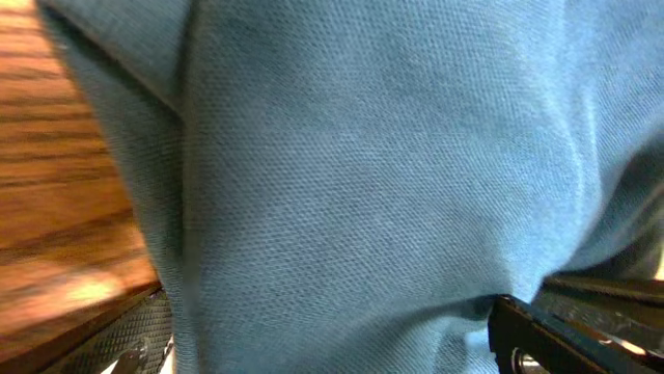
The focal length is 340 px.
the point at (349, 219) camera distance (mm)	83
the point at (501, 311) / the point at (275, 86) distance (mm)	82
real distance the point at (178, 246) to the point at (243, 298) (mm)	22
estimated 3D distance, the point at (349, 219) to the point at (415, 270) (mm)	24
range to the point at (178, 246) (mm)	87
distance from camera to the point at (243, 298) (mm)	81
